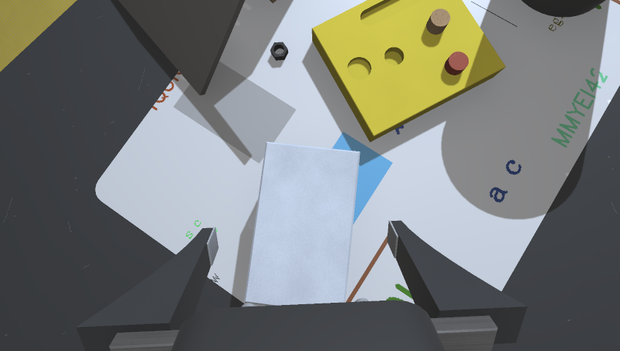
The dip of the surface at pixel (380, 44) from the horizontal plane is 0°.
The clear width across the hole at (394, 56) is 1.5 cm.
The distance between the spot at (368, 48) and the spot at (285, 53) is 6.8 cm.
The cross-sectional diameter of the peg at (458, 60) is 1.5 cm.
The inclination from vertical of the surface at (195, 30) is 45°.
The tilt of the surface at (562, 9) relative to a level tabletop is 87°.
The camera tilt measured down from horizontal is 82°.
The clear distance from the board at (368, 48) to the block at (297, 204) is 2.5 cm.
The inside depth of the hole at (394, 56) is 0.7 cm.
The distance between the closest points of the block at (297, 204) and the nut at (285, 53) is 8.5 cm.
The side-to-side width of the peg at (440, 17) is 1.5 cm.
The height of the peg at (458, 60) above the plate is 0.9 cm.
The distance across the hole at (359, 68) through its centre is 1.9 cm.
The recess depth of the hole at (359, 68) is 0.4 cm.
